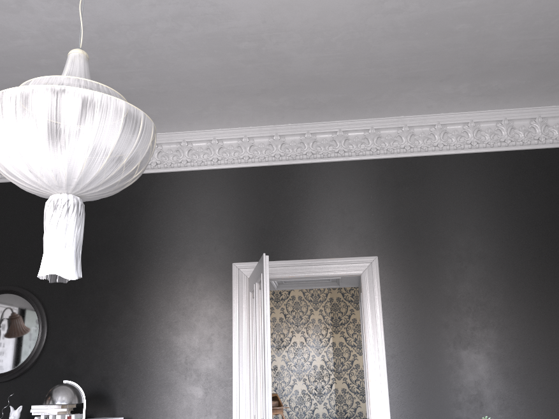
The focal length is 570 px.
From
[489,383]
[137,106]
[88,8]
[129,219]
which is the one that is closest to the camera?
[88,8]

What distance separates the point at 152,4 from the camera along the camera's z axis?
387cm

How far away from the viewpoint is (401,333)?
513 cm

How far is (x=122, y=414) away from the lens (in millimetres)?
5170

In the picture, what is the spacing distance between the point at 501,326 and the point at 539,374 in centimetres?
50

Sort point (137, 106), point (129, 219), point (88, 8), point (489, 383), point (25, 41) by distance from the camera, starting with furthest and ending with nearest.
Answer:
point (129, 219) > point (137, 106) > point (489, 383) > point (25, 41) > point (88, 8)

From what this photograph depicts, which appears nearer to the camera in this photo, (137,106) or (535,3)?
(535,3)

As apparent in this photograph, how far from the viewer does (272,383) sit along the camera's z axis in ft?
42.3

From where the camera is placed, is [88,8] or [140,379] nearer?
[88,8]

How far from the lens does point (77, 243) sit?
8.22 feet

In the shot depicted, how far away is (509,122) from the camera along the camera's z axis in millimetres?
5557

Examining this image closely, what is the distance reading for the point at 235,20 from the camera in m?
4.06

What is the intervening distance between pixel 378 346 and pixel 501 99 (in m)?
2.58

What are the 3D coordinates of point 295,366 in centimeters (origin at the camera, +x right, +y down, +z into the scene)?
(37, 370, 1329)

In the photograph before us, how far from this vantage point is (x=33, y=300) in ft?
18.1

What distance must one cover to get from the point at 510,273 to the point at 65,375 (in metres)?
4.26

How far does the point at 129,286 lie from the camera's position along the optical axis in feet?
18.1

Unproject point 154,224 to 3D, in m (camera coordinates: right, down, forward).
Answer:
(-1.26, 0.15, 5.68)

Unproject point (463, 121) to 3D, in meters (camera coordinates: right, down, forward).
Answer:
(1.81, -0.86, 5.57)

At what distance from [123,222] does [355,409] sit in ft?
31.6

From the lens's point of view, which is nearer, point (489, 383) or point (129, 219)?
point (489, 383)

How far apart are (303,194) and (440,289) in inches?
62.1

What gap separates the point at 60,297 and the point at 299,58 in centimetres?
328
